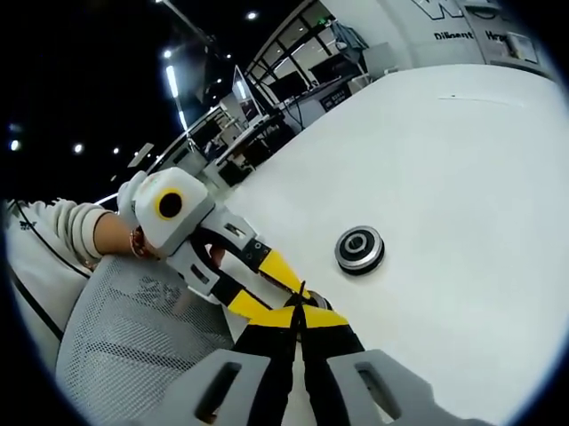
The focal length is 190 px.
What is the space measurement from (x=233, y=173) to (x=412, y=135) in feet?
11.274

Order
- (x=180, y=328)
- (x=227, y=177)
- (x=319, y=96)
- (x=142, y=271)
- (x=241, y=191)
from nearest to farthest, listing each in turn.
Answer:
(x=180, y=328) → (x=142, y=271) → (x=241, y=191) → (x=319, y=96) → (x=227, y=177)

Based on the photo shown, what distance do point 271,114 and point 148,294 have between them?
70.6 cm

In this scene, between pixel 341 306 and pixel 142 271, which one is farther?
pixel 142 271

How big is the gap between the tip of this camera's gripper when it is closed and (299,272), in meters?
0.066

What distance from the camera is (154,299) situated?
0.604 feet

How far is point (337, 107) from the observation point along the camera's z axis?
0.636m

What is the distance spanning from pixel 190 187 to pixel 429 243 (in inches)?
8.26

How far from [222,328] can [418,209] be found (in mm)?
276

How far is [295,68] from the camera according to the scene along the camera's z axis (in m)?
3.019

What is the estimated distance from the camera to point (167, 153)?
3.957 meters

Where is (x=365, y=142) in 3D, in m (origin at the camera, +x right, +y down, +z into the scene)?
(0.132, -0.138, 0.303)

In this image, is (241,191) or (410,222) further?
(241,191)

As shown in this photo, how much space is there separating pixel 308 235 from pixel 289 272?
3.43 inches

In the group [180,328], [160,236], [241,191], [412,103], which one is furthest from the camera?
[241,191]

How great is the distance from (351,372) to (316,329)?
3.3cm

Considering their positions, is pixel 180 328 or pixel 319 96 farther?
pixel 319 96

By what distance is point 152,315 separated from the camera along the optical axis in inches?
6.30

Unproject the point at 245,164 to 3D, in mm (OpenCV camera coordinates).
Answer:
(-875, -1014, 3357)

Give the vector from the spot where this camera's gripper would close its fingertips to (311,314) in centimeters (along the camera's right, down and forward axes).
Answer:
(0.6, -1.1, -3.5)

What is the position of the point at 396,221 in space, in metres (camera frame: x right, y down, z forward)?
(0.099, 0.003, 0.161)

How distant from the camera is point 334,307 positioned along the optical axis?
0.462 ft

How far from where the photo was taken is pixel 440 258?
0.361ft

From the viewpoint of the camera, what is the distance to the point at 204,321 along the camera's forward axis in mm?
208

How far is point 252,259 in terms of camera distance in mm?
150

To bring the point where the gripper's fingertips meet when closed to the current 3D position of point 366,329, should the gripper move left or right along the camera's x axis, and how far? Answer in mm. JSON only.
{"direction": "right", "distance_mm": 49}

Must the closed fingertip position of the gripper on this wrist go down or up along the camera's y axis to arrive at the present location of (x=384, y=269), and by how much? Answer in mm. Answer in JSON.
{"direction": "up", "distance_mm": 20}
